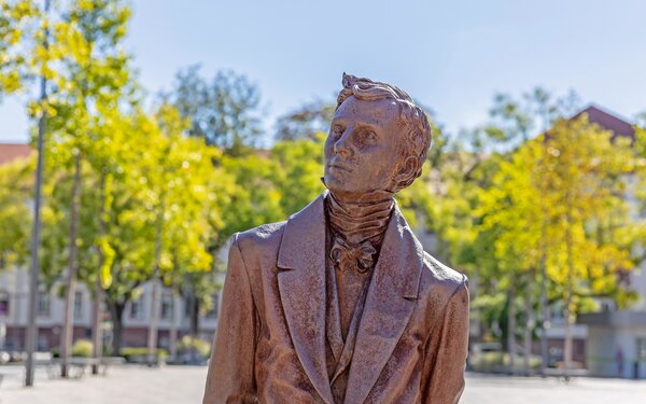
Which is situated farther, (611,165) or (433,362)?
(611,165)

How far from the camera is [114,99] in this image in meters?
25.4

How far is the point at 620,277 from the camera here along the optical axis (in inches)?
2346

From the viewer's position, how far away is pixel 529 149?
3772cm

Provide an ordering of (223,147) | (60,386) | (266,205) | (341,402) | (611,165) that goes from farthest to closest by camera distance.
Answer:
(223,147) > (266,205) > (611,165) > (60,386) > (341,402)

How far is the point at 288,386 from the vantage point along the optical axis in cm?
330

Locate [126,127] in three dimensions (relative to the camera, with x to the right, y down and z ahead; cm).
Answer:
(-507, -192, 2952)

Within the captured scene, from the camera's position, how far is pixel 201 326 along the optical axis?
72812 mm

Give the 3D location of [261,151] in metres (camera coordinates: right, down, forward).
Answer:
(-3.70, -3.02, 68.31)

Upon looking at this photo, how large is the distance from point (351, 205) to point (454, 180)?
47744 mm

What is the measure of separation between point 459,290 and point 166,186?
3285 centimetres

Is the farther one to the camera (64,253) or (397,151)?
(64,253)

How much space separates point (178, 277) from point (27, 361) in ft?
79.3

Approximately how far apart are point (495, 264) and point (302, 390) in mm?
43327

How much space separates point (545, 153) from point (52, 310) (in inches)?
1654

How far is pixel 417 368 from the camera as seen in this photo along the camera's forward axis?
3400 millimetres

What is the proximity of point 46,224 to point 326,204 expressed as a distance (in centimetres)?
4483

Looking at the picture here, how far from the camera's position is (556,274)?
129 feet

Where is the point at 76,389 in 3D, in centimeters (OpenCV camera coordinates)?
(-515, 392, 2395)

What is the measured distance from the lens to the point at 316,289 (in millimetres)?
3404

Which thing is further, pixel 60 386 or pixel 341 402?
pixel 60 386

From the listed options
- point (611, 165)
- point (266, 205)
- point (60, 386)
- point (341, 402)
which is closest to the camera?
point (341, 402)

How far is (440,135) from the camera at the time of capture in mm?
50219
